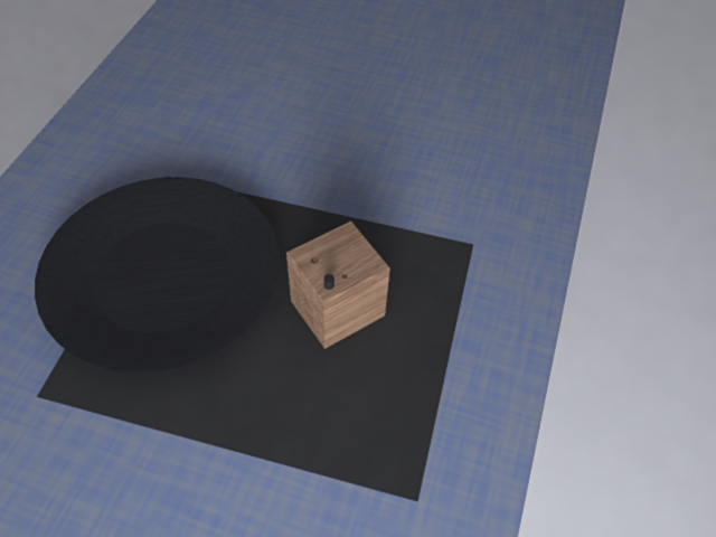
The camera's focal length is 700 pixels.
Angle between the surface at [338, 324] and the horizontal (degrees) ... 90 deg
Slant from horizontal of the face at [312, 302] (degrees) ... 90 deg
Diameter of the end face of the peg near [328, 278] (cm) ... 0.8cm
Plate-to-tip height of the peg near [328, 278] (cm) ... 1.0cm
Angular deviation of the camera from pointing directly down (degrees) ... 36 deg
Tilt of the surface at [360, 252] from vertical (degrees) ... 90 deg
